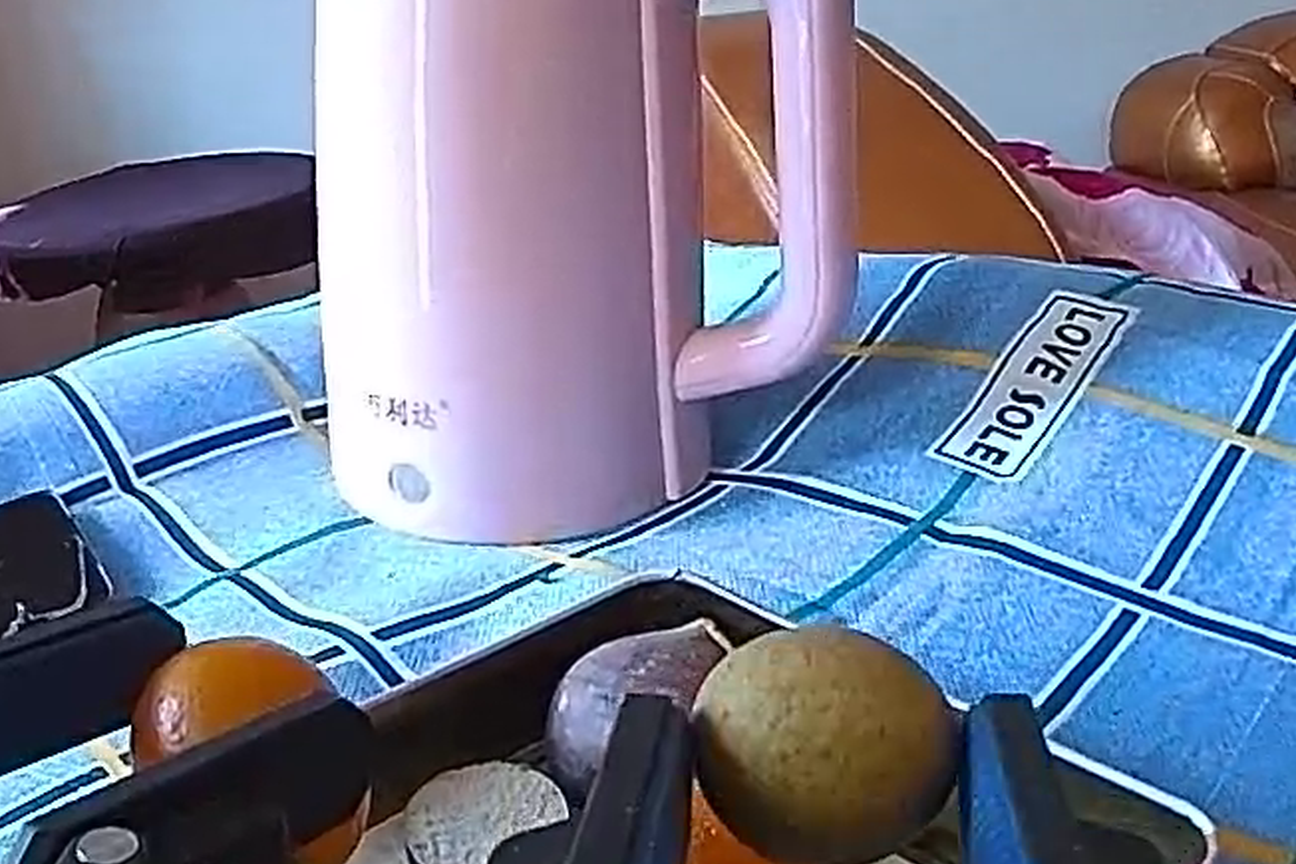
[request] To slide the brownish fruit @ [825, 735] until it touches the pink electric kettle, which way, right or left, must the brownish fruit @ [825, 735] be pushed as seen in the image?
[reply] left
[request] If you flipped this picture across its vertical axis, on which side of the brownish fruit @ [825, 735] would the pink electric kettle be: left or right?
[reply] right
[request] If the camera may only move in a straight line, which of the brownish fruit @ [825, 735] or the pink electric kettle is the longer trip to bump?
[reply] the pink electric kettle
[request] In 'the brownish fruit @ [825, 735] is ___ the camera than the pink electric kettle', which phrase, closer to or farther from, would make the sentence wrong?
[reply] farther from
